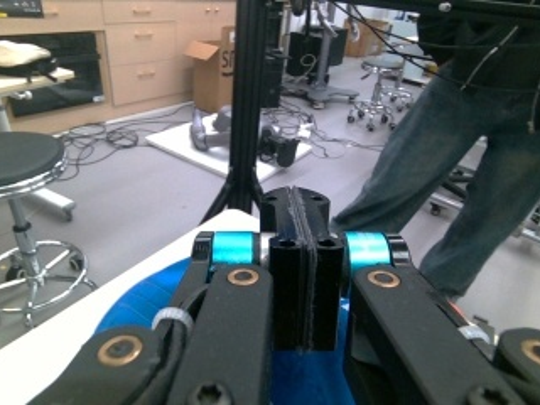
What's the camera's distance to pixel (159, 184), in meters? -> 1.945 meters
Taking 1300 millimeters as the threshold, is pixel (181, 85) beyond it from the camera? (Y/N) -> Y
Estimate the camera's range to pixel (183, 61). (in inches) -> 116.1 inches
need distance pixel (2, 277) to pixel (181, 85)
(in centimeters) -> 220.3 centimeters
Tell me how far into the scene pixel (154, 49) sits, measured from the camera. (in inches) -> 106.7 inches
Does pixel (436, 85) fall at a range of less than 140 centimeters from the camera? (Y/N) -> Y
